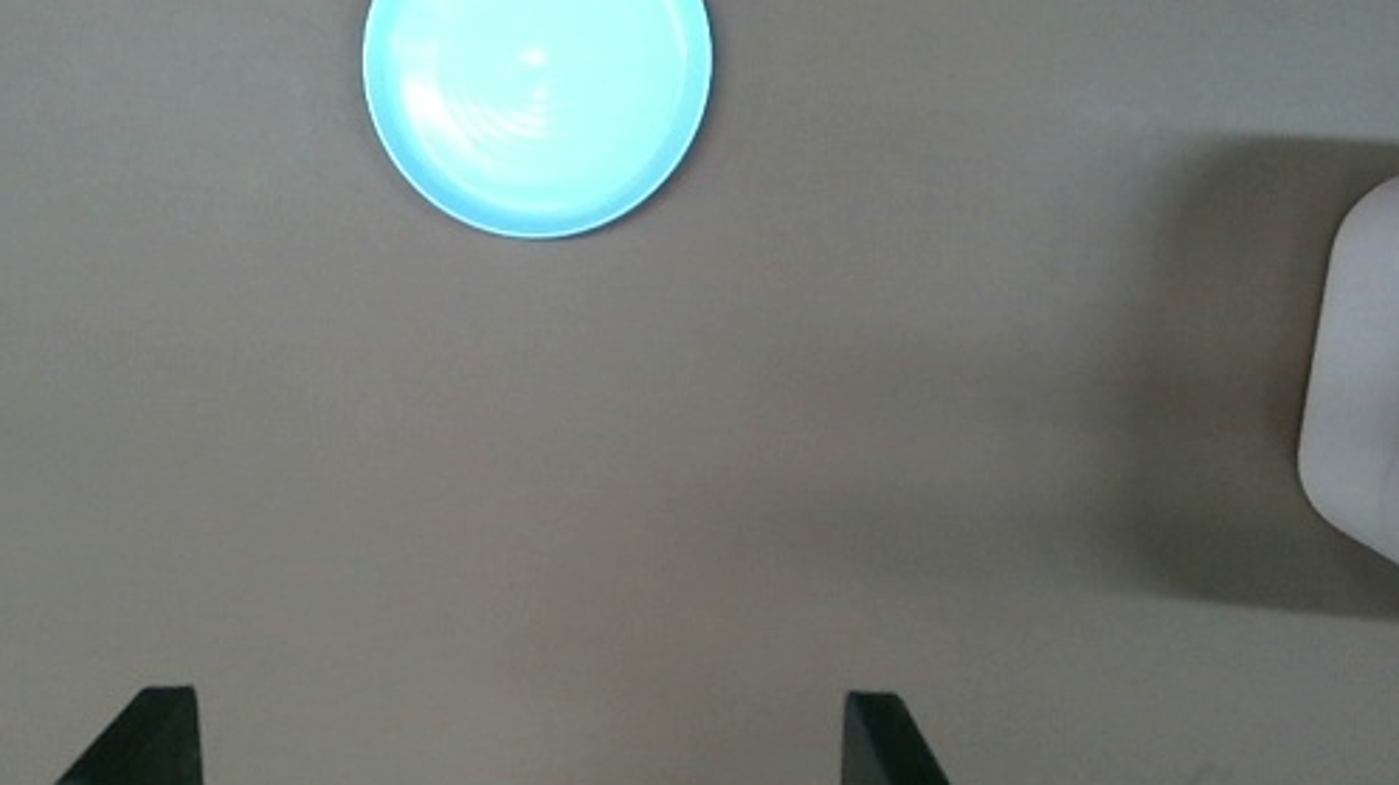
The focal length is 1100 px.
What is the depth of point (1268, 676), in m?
0.608
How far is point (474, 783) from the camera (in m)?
0.645
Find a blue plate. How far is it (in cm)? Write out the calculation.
Position in the image: (539, 32)
Endpoints: (364, 60), (710, 60)
Size in pixels = 710 - 364 = 346 px
Physical size ≈ 18.4 cm
Distance from the camera = focal length · physical size / size in pixels = 1100 · 18.4 / 346 = 58.5 cm
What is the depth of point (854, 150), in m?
0.589
